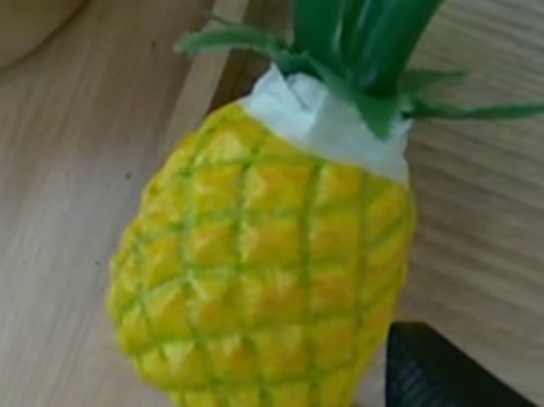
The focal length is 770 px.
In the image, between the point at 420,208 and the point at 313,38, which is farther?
the point at 420,208

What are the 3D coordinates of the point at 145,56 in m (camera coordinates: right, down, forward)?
(-0.035, -0.041, 0.211)

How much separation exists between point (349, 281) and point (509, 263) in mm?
61

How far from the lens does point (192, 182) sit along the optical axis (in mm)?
145

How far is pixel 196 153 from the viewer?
148 millimetres

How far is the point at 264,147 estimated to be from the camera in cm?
14.2

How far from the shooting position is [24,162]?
0.716ft

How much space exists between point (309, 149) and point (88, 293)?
0.10 m

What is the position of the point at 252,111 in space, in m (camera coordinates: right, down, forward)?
(-0.004, -0.018, 0.148)

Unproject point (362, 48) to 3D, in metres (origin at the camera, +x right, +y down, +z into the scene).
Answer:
(0.017, -0.029, 0.143)

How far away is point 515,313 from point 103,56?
0.13m

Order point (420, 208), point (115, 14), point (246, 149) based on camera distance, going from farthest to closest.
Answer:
1. point (115, 14)
2. point (420, 208)
3. point (246, 149)

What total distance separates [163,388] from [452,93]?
97mm

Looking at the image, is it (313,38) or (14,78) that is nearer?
(313,38)

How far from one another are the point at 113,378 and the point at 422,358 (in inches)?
5.11

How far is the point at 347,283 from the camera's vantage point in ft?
0.46

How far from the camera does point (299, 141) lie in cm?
14.2

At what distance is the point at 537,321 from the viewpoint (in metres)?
0.18

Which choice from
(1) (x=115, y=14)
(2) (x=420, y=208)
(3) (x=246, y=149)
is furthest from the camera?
(1) (x=115, y=14)

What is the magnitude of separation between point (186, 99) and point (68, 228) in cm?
5.8

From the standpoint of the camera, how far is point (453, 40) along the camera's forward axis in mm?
187

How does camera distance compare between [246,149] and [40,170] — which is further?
[40,170]

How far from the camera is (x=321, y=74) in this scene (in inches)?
5.61
